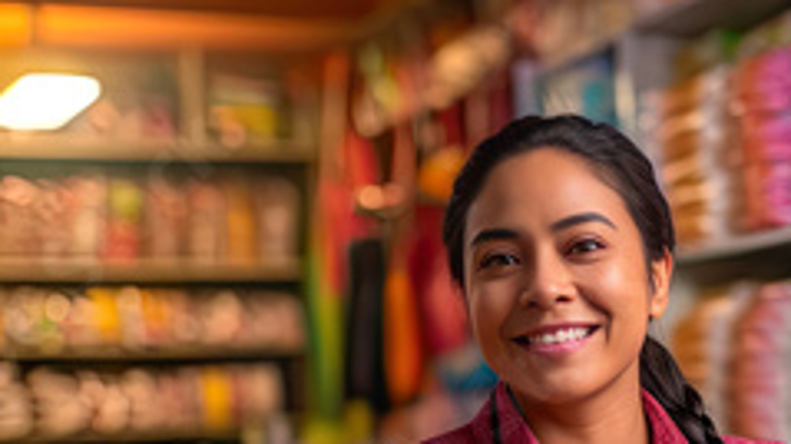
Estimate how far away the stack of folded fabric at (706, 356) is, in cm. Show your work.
Edge pixels: (745, 281), (721, 429)
Real size ≈ 30.4 cm
Size in the image = √((745 − 721)² + (429 − 281)²) = 150 px
Focal length ≈ 1630 px
Distance from the camera = focal length × real size ÷ size in the image = 1630 × 30.4 ÷ 150 = 330.3 cm
